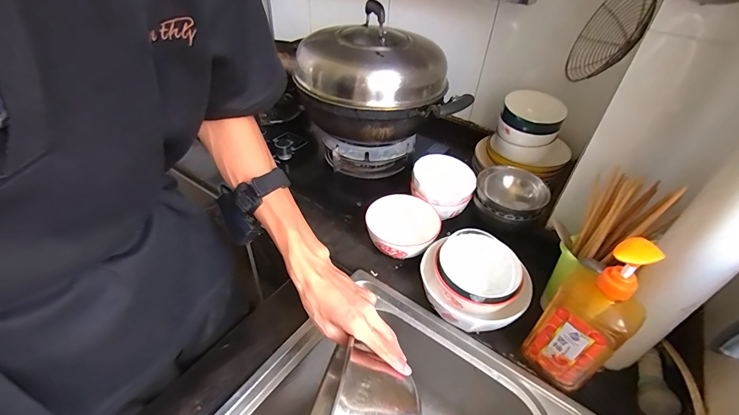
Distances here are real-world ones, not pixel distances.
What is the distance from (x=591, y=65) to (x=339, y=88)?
1.477 ft

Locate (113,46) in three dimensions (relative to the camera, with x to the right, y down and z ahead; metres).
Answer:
(-0.167, -0.106, 0.233)

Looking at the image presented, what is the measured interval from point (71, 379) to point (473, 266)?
0.540 m

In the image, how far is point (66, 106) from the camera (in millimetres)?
224

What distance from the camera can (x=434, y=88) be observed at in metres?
0.738

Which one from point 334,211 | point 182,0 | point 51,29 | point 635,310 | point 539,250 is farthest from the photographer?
point 334,211

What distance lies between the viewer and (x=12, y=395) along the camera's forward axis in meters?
0.306

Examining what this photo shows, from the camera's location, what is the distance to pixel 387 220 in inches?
25.97

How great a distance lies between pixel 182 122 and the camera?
34.8 cm

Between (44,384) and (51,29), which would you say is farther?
(44,384)

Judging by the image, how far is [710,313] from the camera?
20.12 inches

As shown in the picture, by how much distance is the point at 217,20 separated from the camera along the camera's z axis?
0.304 metres

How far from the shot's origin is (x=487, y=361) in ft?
1.788

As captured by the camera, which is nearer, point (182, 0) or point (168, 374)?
point (182, 0)

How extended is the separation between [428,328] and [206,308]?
0.345 metres

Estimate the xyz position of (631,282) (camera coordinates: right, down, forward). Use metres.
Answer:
(0.296, 0.084, 0.403)

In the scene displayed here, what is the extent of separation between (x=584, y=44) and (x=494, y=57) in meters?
0.334

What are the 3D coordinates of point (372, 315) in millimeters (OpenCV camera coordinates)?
(4, 129, 424)

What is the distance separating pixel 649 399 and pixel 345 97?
0.683 m

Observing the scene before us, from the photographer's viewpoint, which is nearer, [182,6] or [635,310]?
[182,6]

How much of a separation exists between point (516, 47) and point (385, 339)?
83.4 cm

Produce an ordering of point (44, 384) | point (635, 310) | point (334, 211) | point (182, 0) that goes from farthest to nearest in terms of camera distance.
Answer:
point (334, 211) → point (635, 310) → point (44, 384) → point (182, 0)

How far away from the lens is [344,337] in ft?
1.396
